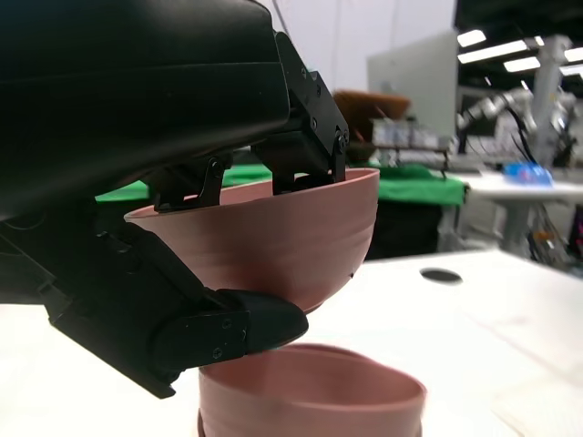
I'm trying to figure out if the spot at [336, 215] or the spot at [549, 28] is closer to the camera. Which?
the spot at [336, 215]

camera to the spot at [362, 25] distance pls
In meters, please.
2.23 meters

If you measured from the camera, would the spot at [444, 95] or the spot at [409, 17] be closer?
the spot at [444, 95]

